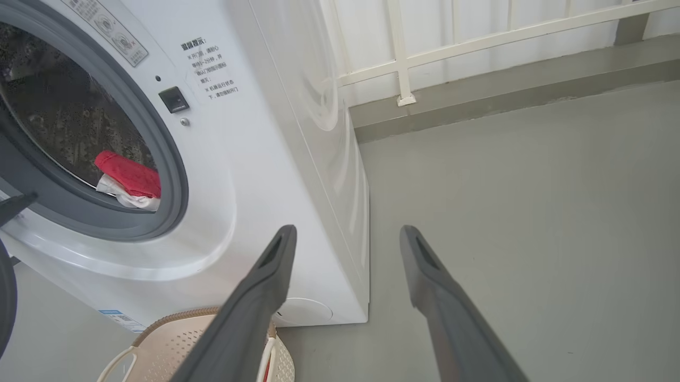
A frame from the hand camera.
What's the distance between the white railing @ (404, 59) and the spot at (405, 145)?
About 344 millimeters, straight-line.
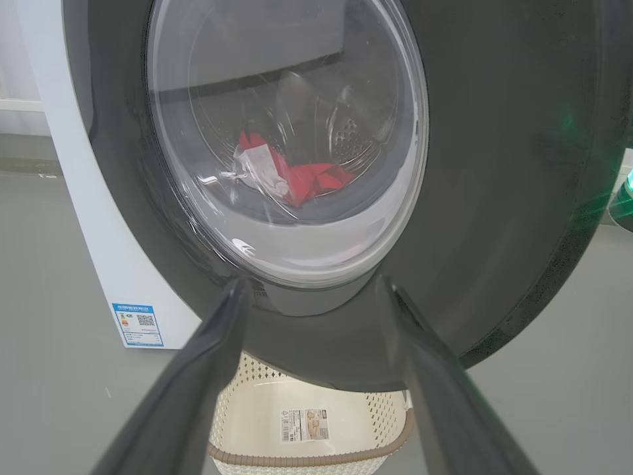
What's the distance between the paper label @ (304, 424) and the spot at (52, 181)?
About 1039 millimeters, straight-line.
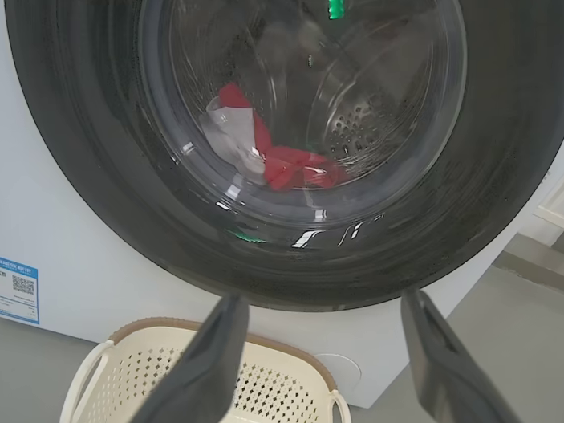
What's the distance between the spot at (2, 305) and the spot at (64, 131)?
About 287 millimeters, straight-line.
